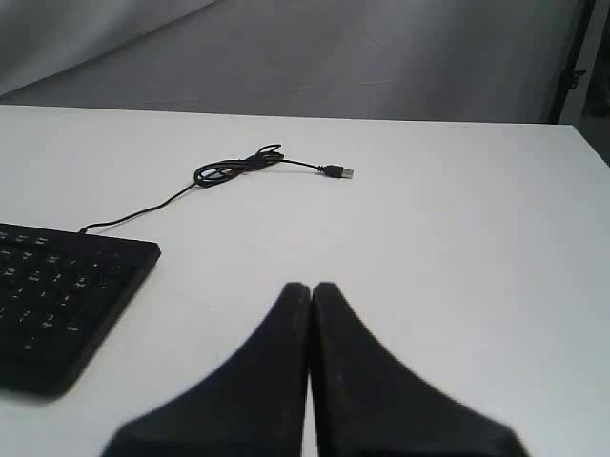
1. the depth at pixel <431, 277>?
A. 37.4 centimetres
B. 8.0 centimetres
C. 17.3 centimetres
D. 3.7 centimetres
A
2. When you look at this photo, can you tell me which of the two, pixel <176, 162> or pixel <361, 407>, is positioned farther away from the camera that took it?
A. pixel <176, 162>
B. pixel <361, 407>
A
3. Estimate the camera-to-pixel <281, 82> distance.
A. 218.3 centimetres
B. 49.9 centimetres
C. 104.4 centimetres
C
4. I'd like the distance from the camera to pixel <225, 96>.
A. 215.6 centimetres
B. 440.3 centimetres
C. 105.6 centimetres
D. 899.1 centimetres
C
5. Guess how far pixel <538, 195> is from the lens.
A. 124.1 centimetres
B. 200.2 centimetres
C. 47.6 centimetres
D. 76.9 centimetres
C
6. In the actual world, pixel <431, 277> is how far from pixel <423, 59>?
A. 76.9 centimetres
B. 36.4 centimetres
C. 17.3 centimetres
A
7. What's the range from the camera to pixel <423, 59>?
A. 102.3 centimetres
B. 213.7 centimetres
A
